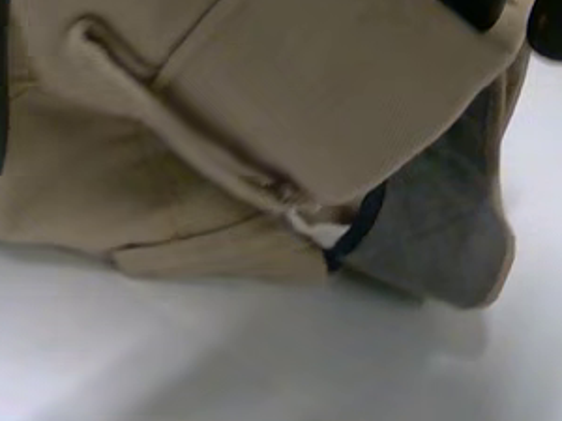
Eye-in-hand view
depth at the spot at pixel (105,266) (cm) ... 21.3
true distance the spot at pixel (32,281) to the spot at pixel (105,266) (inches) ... 0.8
